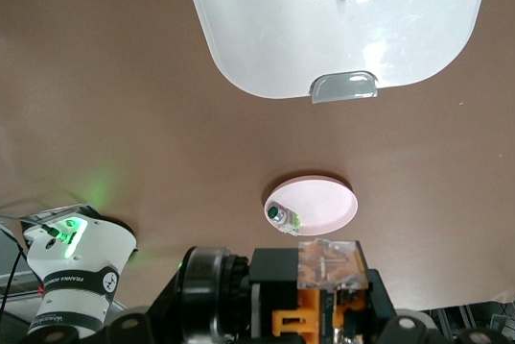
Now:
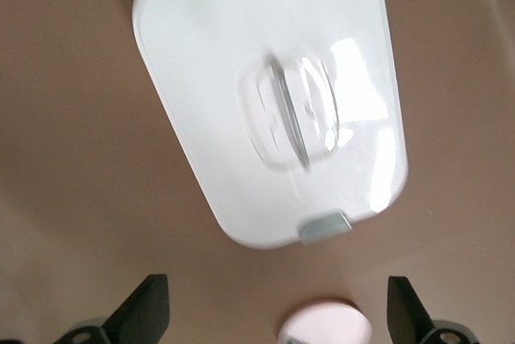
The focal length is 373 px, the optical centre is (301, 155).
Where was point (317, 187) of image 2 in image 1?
[349, 33]
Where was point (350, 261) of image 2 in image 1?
[356, 140]
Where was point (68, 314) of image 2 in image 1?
[40, 134]
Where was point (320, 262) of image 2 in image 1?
[323, 134]
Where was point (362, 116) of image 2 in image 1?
out of view
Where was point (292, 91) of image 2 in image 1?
out of view
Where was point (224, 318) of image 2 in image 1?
[209, 171]
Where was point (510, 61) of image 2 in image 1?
out of view
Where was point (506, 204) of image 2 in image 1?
out of view
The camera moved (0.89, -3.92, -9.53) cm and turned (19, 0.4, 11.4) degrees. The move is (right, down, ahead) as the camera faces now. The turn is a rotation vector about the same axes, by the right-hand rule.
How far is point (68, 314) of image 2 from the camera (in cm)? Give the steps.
In image 1: (40, 134)
Lens distortion: small
With the camera's turn undone = (40, 134) rotated by (-19, -0.4, -11.4) degrees = (34, 317)
Disparity in x = 34 − 68 = -34 px
Pixels from centre = 34 − 301 = -267 px
Depth = (focal length × move right − pixels from centre × move ahead) ÷ disparity = (373 × 0.89 − (-267) × (-9.53)) ÷ (-34) = (331.97 − 2544.51) ÷ (-34) = -2212.54 ÷ (-34) = 65.1 cm
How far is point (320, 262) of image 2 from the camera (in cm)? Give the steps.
In image 1: (323, 134)
Lens distortion: small
With the camera's turn undone = (323, 134) rotated by (-19, -0.4, -11.4) degrees = (329, 256)
Disparity in x = 329 − 320 = 9 px, too small to triangulate
Depth ≈ 68.7 cm
